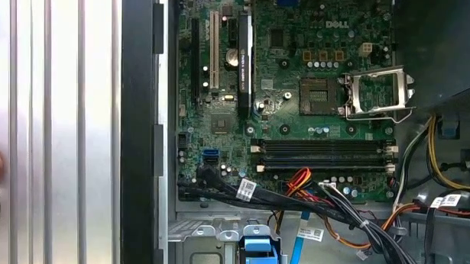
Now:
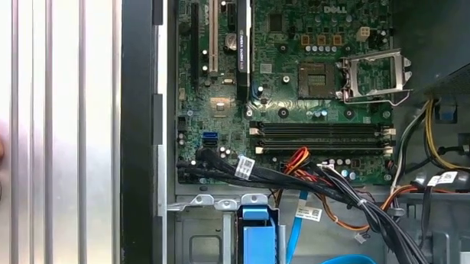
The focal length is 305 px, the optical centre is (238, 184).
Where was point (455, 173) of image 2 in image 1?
[459, 196]
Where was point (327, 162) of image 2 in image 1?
[329, 180]
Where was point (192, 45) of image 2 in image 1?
[193, 61]
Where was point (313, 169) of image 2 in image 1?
[315, 189]
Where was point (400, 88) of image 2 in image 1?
[403, 106]
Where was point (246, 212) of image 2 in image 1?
[248, 244]
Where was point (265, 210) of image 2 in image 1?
[267, 241]
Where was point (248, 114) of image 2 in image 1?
[249, 130]
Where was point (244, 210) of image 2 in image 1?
[247, 242]
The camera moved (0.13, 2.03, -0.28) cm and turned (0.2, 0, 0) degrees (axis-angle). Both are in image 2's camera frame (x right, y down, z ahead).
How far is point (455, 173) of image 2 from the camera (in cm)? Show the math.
In image 1: (459, 196)
Lens distortion: small
Without the rotation = (459, 196) rotated by (-0.2, 0, 0) degrees = (459, 197)
Parallax in y = 197 − 173 = 24 px
Pixels from centre = 197 − 184 = 13 px
Depth = (focal length × move down − pixels from centre × move ahead) ÷ parallax = (305 × 2.03 − 13 × (-0.28)) ÷ 24 = (619.15 − (-3.64)) ÷ 24 = 622.79 ÷ 24 = 25.9 cm
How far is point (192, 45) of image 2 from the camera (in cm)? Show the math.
In image 1: (193, 61)
Lens distortion: small
Without the rotation = (193, 61) rotated by (-0.2, 0, 0) degrees = (193, 62)
Parallax in y = 62 − 45 = 17 px
Pixels from centre = 62 − 184 = -122 px
Depth = (focal length × move down − pixels from centre × move ahead) ÷ parallax = (305 × 2.03 − (-122) × (-0.28)) ÷ 17 = (619.15 − 34.16) ÷ 17 = 584.99 ÷ 17 = 34.4 cm
